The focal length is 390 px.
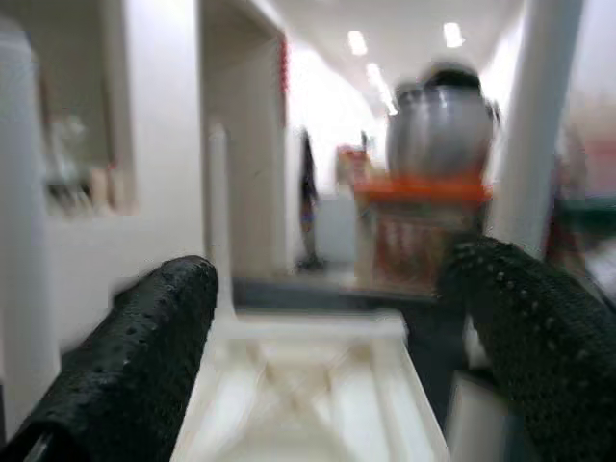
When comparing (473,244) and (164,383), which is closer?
(164,383)

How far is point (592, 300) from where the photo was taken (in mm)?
68

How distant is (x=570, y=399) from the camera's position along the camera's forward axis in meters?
0.060

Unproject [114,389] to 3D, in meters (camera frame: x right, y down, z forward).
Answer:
(-0.028, 0.023, 0.056)

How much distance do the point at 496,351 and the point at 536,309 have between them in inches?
0.58

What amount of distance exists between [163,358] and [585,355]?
0.067m

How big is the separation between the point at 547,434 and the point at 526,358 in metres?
0.012

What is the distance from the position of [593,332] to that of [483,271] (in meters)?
0.025

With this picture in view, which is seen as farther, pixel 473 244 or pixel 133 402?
pixel 473 244

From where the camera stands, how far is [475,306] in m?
0.085

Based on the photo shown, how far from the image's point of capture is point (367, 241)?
100.3 cm

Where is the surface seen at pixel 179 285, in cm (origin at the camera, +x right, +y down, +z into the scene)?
(-2.7, 1.1, 7.9)

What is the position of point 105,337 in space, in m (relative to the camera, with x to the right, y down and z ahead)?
(-0.033, 0.017, 0.062)

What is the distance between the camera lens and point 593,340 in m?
0.059

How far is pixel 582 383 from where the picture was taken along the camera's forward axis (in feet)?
0.192

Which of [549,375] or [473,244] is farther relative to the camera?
[473,244]

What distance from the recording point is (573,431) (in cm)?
6.1

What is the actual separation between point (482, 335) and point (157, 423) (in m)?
0.066

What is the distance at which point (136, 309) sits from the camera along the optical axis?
0.069 m

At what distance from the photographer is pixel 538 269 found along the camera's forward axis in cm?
7.6
